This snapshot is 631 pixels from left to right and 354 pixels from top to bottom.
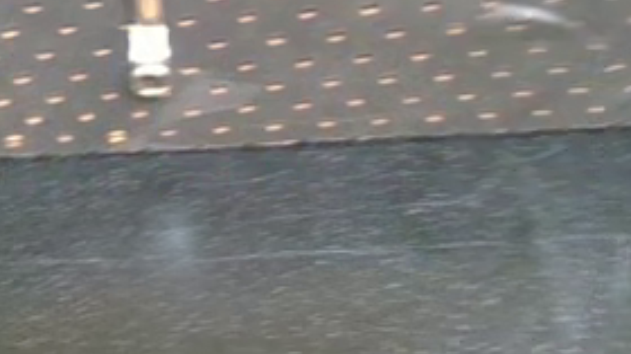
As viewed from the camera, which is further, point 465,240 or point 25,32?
point 465,240

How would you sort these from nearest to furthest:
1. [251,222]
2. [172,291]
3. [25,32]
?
[25,32], [172,291], [251,222]

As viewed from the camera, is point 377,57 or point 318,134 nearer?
point 377,57

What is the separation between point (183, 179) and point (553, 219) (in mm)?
175

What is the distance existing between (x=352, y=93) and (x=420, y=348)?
0.392 feet

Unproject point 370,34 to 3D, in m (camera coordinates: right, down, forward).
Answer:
(0.023, -0.063, 0.333)

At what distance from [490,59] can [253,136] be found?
0.375 ft

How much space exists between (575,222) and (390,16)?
0.13 m

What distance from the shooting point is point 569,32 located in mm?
349

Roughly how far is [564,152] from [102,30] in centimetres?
23.4

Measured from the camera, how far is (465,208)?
37.1 cm

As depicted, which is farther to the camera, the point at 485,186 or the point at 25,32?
the point at 485,186

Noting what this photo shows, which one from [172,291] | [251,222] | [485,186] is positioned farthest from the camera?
[485,186]

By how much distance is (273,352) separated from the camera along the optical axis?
32.6 cm

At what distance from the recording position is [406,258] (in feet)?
1.17

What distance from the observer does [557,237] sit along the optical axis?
368 mm

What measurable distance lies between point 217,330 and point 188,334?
0.01 metres

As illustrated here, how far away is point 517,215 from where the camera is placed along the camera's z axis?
37.3cm

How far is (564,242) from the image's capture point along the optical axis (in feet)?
1.21

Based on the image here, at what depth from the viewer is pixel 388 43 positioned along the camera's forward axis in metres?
0.34

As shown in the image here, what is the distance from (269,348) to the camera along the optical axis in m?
0.33

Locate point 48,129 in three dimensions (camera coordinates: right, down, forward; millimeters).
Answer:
(-133, -24, 347)

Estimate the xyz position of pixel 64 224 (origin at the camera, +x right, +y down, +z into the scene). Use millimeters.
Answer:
(-123, 24, 344)
